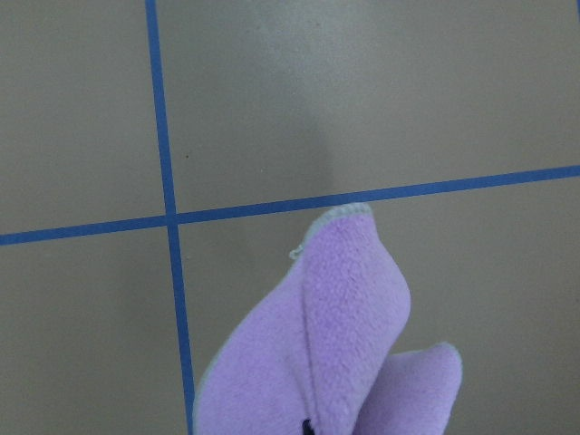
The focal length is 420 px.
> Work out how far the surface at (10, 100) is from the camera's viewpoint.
It's about 39.9 cm away.
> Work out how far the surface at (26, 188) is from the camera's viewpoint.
It's about 39.7 cm away.
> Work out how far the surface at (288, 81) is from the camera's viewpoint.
It's about 39.2 cm away.
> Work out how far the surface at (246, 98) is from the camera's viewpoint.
It's about 39.3 cm away.
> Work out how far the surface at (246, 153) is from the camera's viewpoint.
It's about 39.2 cm away.
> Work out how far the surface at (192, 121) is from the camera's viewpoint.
It's about 39.4 cm away.
